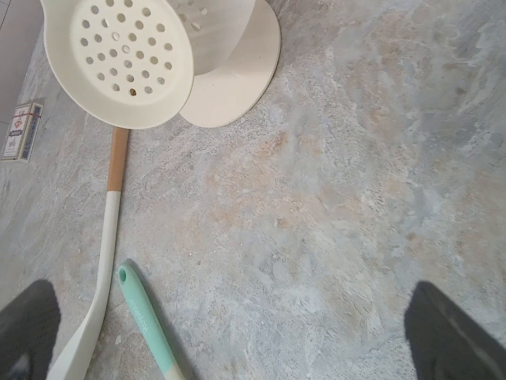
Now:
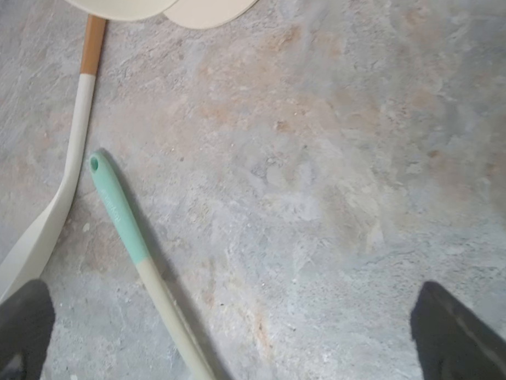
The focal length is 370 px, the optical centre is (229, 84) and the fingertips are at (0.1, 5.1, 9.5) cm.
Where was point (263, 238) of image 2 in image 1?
[276, 334]
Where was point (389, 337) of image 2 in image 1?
out of view
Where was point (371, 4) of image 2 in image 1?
[341, 108]
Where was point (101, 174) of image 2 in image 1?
[129, 284]
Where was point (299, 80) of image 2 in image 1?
[291, 180]
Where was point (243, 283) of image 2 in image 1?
out of view
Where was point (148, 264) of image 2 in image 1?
[175, 373]
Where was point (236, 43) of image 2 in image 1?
[236, 151]
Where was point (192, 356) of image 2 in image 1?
out of view
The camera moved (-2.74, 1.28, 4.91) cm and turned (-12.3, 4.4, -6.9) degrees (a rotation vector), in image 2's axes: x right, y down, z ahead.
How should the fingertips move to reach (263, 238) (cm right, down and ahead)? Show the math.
Same point in image 1: (276, 334)
Lens distortion: small, but non-square pixels can throw off triangulation
Depth ≈ 25.2 cm
Right of the camera ≈ 2.3 cm
Down from the camera ≈ 9.7 cm
Offset = (right, down, depth) - fingertips = (2.3, 9.7, 25.2) - (0.1, 5.1, 9.5) = (2.2, 4.6, 15.7) cm
Between the fingers? no
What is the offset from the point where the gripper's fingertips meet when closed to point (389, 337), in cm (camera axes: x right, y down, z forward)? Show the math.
Same point in image 1: out of view, so can't triangulate
Depth ≈ 20.3 cm
Right of the camera ≈ 8.9 cm
Down from the camera ≈ 12.9 cm
Offset = (right, down, depth) - fingertips = (8.9, 12.9, 20.3) - (0.1, 5.1, 9.5) = (8.8, 7.8, 10.8) cm
Between the fingers? no
